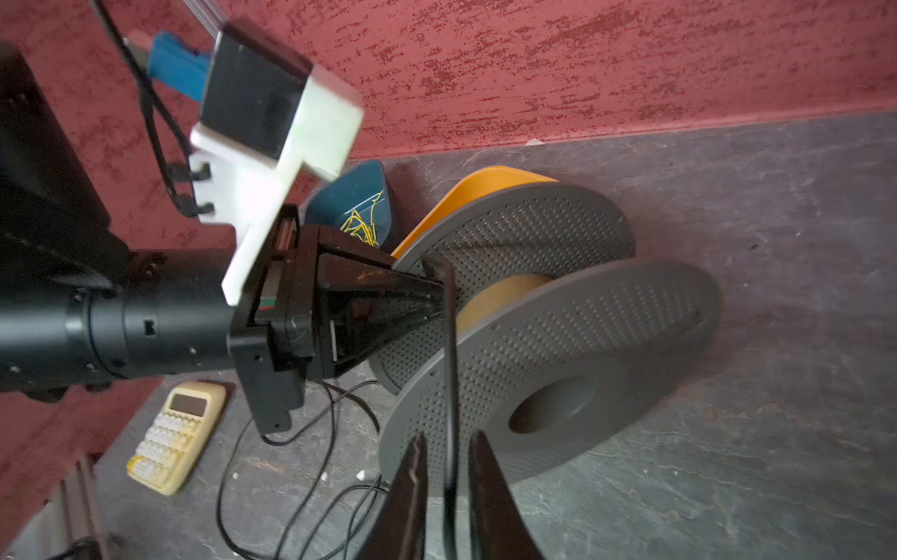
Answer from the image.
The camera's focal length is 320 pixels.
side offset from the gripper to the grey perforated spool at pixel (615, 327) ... right by 82 millimetres
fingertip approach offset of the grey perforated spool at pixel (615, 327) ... 59 millimetres
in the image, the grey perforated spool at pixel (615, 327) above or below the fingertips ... above
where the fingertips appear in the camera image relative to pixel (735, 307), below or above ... below
